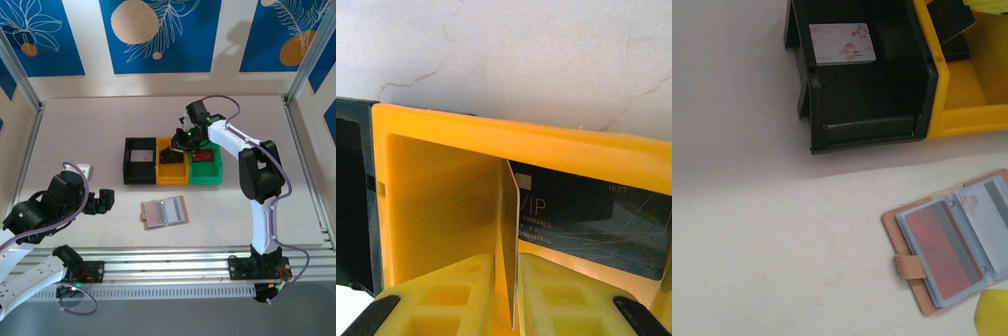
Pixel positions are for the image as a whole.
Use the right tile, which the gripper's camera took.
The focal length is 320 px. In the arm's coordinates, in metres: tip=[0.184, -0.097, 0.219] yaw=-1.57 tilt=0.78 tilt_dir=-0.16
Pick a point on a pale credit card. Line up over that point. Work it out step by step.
Pale credit card: pixel (842, 43)
Where the gripper would land: (777, 298)
Gap right in the picture ~ 0.066 m
Gap up in the picture ~ 0.278 m
Picture right, in the arm's axes = (cos(yaw), sin(yaw)) = (cos(-1.57), sin(-1.57)) = (0.001, -1.000)
Picture up, in the arm's axes = (-sin(yaw), cos(yaw)) = (1.000, 0.001)
Move = gap right * picture right + gap up * picture up = 0.066 * (0.001, -1.000) + 0.278 * (1.000, 0.001) = (0.278, -0.066) m
Target = tip + move = (0.184, -0.097) + (0.278, -0.066) = (0.462, -0.163) m
Distance to move = sqrt(0.278**2 + (-0.066)**2) = 0.286 m
Already lined up (within 0.02 m)? 0.286 >= 0.02, so no
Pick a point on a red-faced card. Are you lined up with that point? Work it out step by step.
Red-faced card: pixel (945, 251)
Where the gripper would land: (777, 298)
Gap right in the picture ~ 0.160 m
Gap up in the picture ~ 0.041 m
Picture right, in the arm's axes = (cos(yaw), sin(yaw)) = (cos(-1.57), sin(-1.57)) = (0.001, -1.000)
Picture up, in the arm's axes = (-sin(yaw), cos(yaw)) = (1.000, 0.001)
Move = gap right * picture right + gap up * picture up = 0.160 * (0.001, -1.000) + 0.041 * (1.000, 0.001) = (0.041, -0.160) m
Target = tip + move = (0.184, -0.097) + (0.041, -0.160) = (0.225, -0.257) m
Distance to move = sqrt(0.041**2 + (-0.160)**2) = 0.165 m
Lined up (within 0.02 m)? 0.165 >= 0.02, so no
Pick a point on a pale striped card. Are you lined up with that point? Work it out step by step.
Pale striped card: pixel (1001, 229)
Where the gripper would land: (777, 298)
Gap right in the picture ~ 0.227 m
Gap up in the picture ~ 0.065 m
Picture right, in the arm's axes = (cos(yaw), sin(yaw)) = (cos(-1.57), sin(-1.57)) = (0.001, -1.000)
Picture up, in the arm's axes = (-sin(yaw), cos(yaw)) = (1.000, 0.001)
Move = gap right * picture right + gap up * picture up = 0.227 * (0.001, -1.000) + 0.065 * (1.000, 0.001) = (0.065, -0.227) m
Target = tip + move = (0.184, -0.097) + (0.065, -0.227) = (0.249, -0.324) m
Distance to move = sqrt(0.065**2 + (-0.227)**2) = 0.236 m
Lined up (within 0.02 m)? 0.236 >= 0.02, so no
